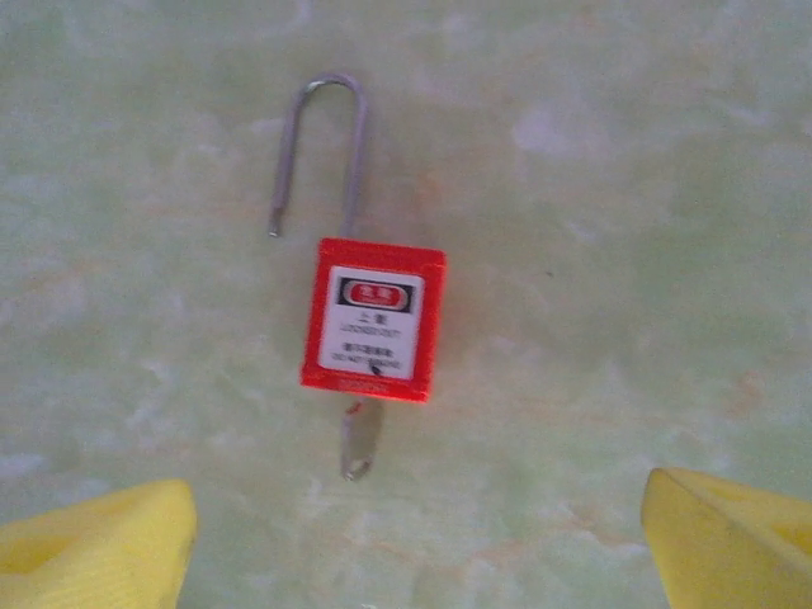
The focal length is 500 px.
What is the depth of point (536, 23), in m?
0.167
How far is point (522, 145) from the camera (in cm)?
16.5
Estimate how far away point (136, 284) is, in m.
0.173
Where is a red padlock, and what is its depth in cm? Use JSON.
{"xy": [374, 321], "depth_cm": 14.5}
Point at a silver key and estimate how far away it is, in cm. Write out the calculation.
Location: (358, 444)
Edges: (342, 436), (375, 442)
Size in the image = √((375 − 342)² + (442 − 436)²) = 34 px
Actual size ≈ 1.1 cm
Distance = focal length × actual size ÷ size in the image = 500 × 1.1 ÷ 34 = 16.2 cm
